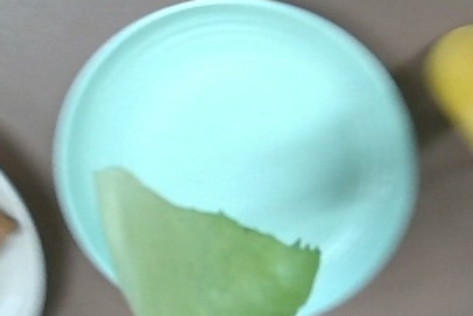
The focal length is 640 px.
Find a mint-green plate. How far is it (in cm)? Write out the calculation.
Position in the image: (243, 106)
Endpoints: (61, 112), (415, 190)
Apparent span = sqrt((415 - 61)^2 + (190 - 112)^2) = 362 px
Physical span ≈ 19.9 cm
Depth = focal length * physical span / apparent span = 640 * 19.9 / 362 = 35.2 cm
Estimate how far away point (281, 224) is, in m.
0.39
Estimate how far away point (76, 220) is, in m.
0.37
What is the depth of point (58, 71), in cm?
36.7
